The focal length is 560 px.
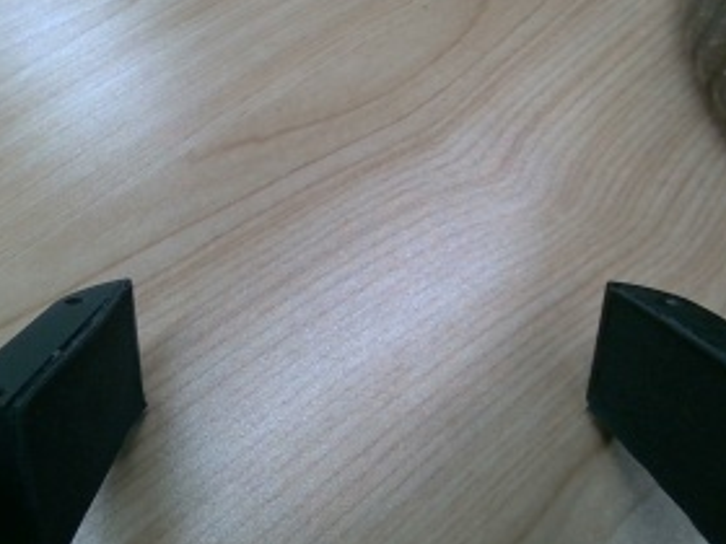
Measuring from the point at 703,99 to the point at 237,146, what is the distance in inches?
4.46

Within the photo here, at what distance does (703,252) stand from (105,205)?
4.95 inches

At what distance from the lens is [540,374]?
0.346 feet

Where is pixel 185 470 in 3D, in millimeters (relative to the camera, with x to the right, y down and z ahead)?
(-30, 33, 92)

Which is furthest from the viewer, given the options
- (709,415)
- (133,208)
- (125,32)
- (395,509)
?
(125,32)

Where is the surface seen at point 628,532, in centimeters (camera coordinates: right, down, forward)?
(4.3, 4.2, 9.3)

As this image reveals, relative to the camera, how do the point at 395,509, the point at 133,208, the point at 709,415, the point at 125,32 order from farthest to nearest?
the point at 125,32 > the point at 133,208 > the point at 395,509 > the point at 709,415

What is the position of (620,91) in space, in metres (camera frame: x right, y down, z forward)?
(0.063, -0.044, 0.144)

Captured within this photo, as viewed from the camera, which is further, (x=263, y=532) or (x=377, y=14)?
(x=377, y=14)

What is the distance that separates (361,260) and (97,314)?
0.05 m

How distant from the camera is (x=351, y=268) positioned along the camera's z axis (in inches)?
4.47

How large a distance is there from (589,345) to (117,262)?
0.09 metres

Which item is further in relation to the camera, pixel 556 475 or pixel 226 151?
pixel 226 151

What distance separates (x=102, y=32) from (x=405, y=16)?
0.08 meters

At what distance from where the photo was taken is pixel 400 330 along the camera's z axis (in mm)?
107

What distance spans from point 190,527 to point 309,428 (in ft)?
0.08

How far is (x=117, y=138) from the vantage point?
12.6 cm

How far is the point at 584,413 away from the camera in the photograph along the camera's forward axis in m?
0.10

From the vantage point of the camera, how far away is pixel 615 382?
0.09 m

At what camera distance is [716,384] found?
0.07 m

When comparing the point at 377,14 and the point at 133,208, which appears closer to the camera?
the point at 133,208

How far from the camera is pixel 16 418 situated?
0.06m

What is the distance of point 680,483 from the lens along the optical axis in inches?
3.00
